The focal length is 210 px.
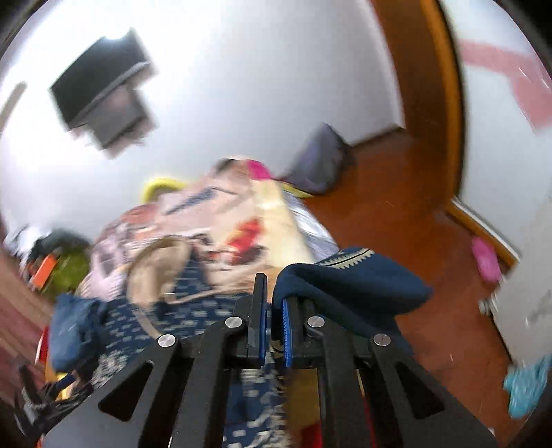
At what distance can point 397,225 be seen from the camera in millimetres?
977

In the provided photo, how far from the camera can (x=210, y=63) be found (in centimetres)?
102.5

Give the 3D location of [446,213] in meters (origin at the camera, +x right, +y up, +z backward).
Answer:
(0.948, 0.081, -0.849)

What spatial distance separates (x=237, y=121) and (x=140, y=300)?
4.229 feet

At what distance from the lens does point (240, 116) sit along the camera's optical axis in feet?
4.262

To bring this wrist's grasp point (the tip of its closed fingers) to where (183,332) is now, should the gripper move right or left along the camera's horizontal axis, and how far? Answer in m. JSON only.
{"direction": "left", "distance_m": 0.139}

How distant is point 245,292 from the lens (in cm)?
30.2

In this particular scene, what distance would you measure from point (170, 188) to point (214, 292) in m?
1.315

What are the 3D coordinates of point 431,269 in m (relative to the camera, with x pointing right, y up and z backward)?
(0.717, -0.183, -0.733)

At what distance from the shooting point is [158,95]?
103.7cm

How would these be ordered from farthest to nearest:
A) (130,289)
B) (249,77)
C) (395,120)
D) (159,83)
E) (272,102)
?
1. (395,120)
2. (272,102)
3. (249,77)
4. (159,83)
5. (130,289)

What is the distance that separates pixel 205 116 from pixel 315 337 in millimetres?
1462

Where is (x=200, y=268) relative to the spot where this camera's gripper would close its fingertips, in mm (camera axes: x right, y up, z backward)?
(-141, -46, -287)

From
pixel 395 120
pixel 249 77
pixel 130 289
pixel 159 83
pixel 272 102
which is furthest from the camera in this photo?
pixel 395 120

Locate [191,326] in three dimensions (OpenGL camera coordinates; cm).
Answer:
(-12.3, -15.5, -29.4)

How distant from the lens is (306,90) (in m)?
1.298

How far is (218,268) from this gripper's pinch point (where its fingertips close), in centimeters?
39.7

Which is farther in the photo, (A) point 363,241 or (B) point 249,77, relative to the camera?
(B) point 249,77

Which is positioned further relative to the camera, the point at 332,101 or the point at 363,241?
the point at 332,101

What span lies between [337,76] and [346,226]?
1.174 meters

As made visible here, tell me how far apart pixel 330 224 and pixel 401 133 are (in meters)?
1.332

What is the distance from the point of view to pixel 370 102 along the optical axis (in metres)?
1.457

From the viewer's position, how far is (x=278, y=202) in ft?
2.207

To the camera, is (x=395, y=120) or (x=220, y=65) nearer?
(x=220, y=65)

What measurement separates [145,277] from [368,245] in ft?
3.150

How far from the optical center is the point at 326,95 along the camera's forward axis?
135.0 centimetres

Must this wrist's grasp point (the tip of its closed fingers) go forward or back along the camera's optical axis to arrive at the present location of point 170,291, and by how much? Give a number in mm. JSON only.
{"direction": "forward", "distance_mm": 240}
